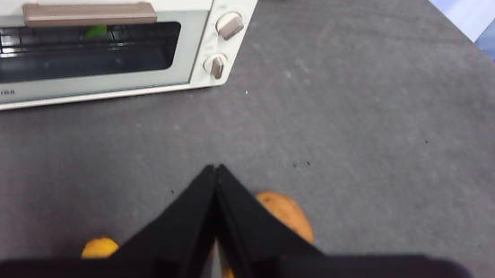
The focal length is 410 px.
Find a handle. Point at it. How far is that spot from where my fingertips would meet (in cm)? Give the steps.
Where the fingertips would meet: pixel (218, 194), depth: about 12.3 cm
Handle: pixel (39, 15), depth: about 40.3 cm
Forward = object depth - fingertip depth = 40.3 - 12.3 = 28.0 cm
Right of the fingertips: about -17.3 cm
Down from the fingertips: about -10.9 cm
Distance = sqrt(forward^2 + right^2 + down^2) = sqrt(28.0^2 + (-17.3)^2 + (-10.9)^2) = 34.7 cm
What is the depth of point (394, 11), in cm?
99.3
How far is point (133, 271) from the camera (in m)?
0.055
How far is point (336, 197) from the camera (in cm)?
58.2
